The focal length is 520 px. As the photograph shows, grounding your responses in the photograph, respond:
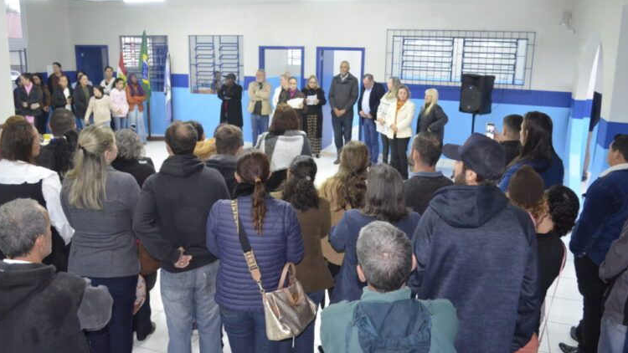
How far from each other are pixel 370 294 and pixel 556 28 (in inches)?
343

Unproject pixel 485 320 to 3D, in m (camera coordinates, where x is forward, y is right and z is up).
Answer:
(2.19, 0.71, -0.60)

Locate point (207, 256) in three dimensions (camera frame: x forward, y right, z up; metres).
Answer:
(2.89, -0.59, -0.44)

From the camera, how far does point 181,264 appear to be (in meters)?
2.81

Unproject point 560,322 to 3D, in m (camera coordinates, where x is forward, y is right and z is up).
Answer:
(4.24, 1.99, -1.18)

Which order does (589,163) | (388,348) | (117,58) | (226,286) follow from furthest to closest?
(117,58) > (589,163) > (226,286) > (388,348)

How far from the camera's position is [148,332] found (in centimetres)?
384

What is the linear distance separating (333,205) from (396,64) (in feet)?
24.4

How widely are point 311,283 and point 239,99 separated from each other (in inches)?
310

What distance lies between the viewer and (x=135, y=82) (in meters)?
11.1

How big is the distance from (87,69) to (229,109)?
5.10 metres

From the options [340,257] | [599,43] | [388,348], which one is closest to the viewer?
[388,348]

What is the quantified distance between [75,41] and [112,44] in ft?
3.73

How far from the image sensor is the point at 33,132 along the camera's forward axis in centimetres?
319

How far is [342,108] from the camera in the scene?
9.57 meters

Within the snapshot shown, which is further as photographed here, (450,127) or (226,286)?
(450,127)

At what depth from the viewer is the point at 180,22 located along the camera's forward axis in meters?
11.6

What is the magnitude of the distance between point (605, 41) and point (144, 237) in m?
6.13

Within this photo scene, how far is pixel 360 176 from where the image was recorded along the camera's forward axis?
10.3 ft

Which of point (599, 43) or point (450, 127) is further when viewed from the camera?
point (450, 127)

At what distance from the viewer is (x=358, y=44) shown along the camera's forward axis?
403 inches

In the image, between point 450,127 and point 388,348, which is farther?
point 450,127

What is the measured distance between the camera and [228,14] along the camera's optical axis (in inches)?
440
